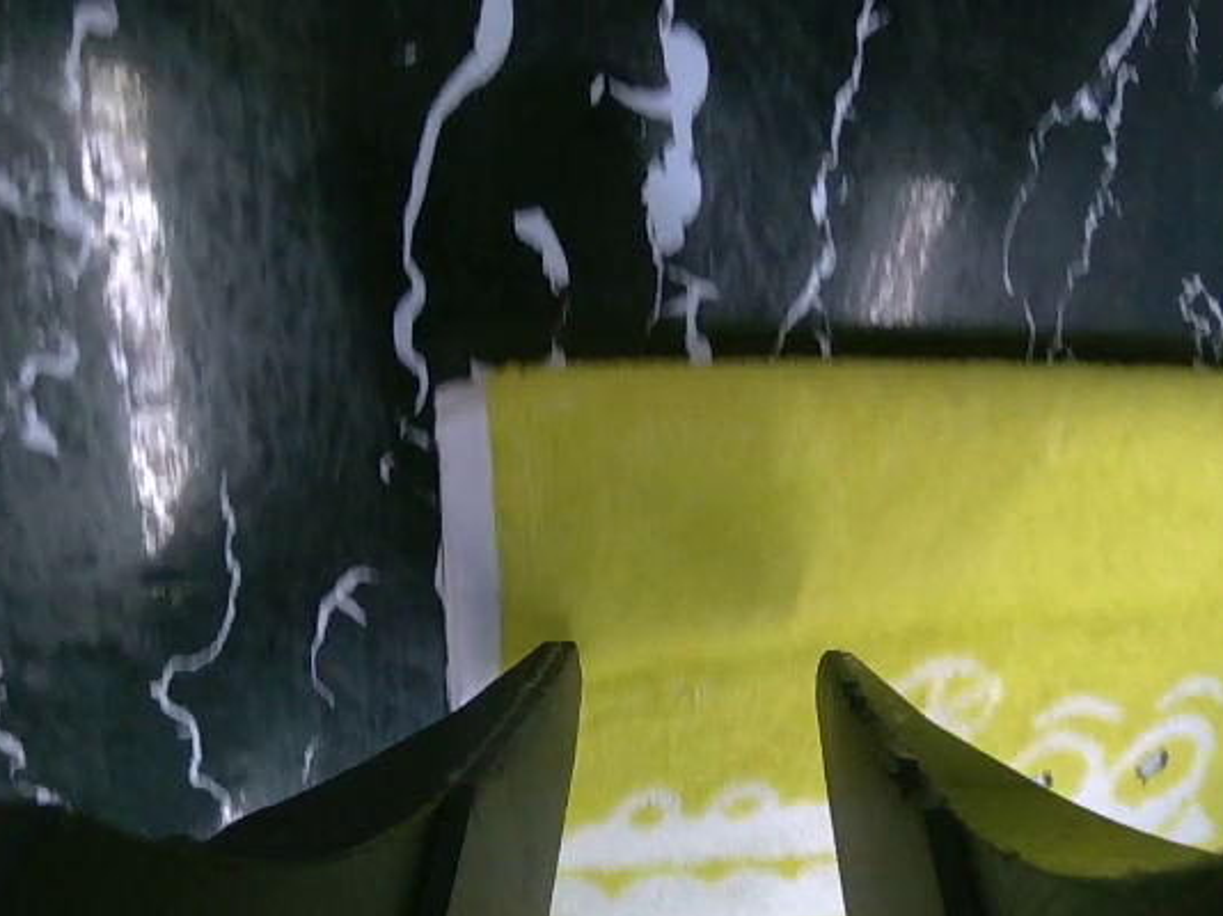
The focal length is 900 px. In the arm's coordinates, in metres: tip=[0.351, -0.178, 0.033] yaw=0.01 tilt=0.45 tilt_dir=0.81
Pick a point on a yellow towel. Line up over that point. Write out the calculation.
Yellow towel: pixel (1155, 582)
Going straight down, the gripper lands at: (672, 624)
Gap right in the picture ≈ 0.107 m
Gap up in the picture ≈ -0.008 m (measured parallel to the ground, though from here the point appears above the landing spot)
Picture right, in the arm's axes = (cos(yaw), sin(yaw)) = (cos(0.01), sin(0.01)) = (1.000, 0.010)
Picture up, in the arm's axes = (-sin(yaw), cos(yaw)) = (-0.010, 1.000)
Move = gap right × picture right + gap up × picture up = 0.107 × (1.000, 0.010) + (-0.008) × (-0.010, 1.000) = (0.107, -0.007) m
New position = tip + move = (0.351, -0.178) + (0.107, -0.007) = (0.458, -0.185) m
Distance to move = √(0.107² + (-0.007)²) = 0.107 m
Lined up to begin with (within 0.02 m)? 0.107 ≥ 0.02, so no
